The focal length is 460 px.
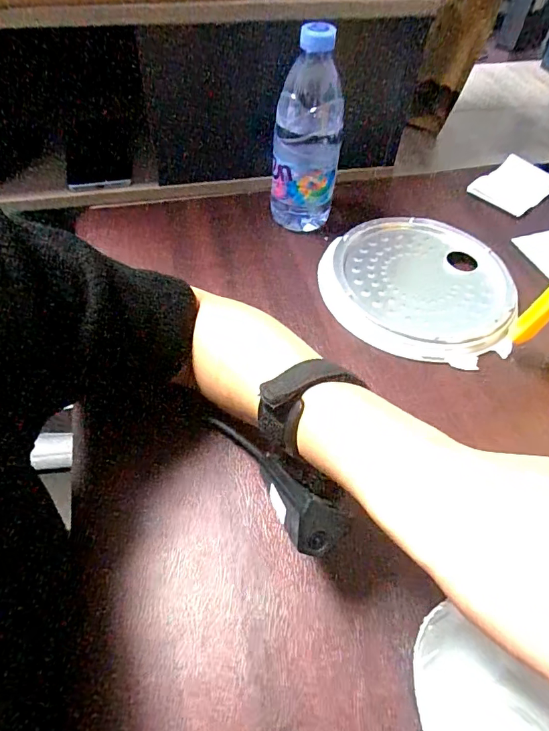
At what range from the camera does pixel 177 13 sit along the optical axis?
422 mm

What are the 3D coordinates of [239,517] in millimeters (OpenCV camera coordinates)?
(-25, 108, 332)

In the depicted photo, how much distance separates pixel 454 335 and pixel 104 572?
34.3 centimetres

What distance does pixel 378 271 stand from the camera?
0.48 metres

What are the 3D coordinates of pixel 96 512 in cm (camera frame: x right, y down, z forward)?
(-12.3, 10.1, 32.0)

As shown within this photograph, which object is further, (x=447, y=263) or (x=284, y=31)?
(x=447, y=263)

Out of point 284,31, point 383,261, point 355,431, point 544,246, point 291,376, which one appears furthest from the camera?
point 544,246

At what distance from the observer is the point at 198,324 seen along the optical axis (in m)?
0.32

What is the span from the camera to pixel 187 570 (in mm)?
311

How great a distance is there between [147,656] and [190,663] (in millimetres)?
26

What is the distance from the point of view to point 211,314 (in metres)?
0.33

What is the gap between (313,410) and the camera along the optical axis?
23.2cm

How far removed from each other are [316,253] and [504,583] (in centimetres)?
39.0

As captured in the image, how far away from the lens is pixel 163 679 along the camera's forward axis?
0.28 meters

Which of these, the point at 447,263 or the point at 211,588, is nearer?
the point at 211,588

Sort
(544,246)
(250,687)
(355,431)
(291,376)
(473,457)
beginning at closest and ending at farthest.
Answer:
1. (473,457)
2. (355,431)
3. (291,376)
4. (250,687)
5. (544,246)

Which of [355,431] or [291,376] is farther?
[291,376]

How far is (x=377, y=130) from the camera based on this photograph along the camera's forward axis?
28.93 inches

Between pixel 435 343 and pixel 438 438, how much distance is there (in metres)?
0.23

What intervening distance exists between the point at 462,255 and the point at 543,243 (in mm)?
127

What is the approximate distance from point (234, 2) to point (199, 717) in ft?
1.85

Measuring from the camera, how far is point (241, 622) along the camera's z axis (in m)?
0.29

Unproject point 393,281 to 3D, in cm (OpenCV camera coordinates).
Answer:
(12.2, -8.6, 47.0)
